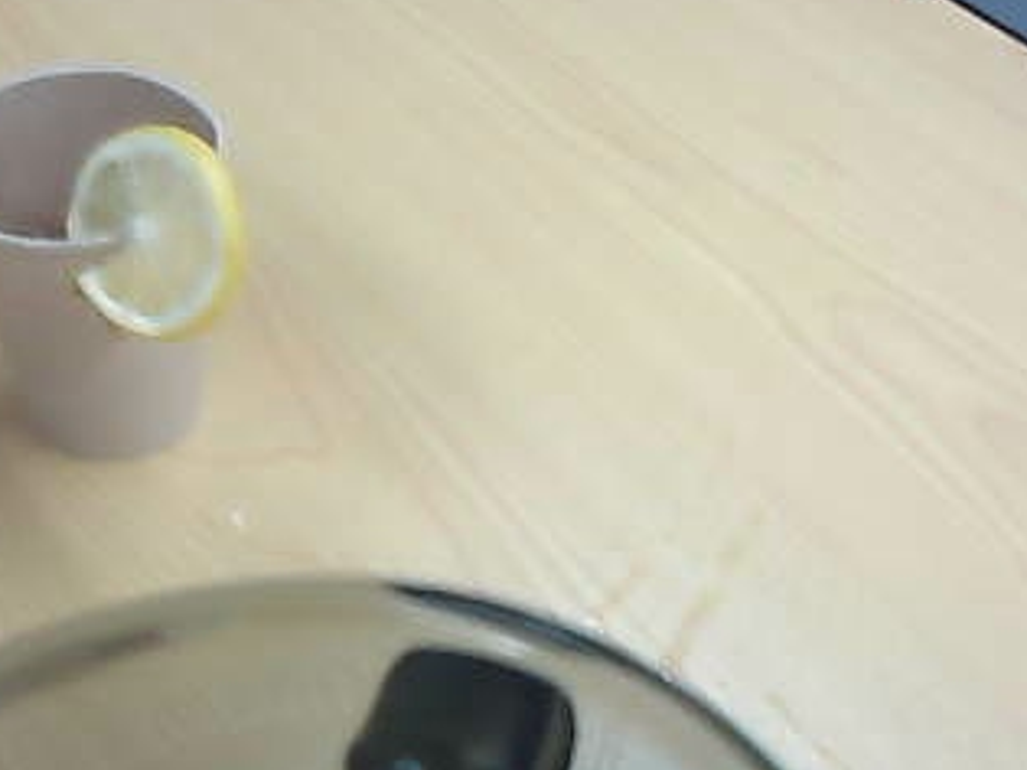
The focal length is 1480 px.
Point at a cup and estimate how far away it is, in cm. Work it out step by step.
Position in the image: (99, 389)
Opposite edges: (73, 66), (73, 451)
Apparent size = 451 - 66 = 385 px
True size ≈ 10.9 cm
Depth = focal length * true size / apparent size = 1480 * 10.9 / 385 = 41.9 cm
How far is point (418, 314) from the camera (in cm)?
49.4
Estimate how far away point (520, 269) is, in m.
0.51
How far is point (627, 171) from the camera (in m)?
0.56
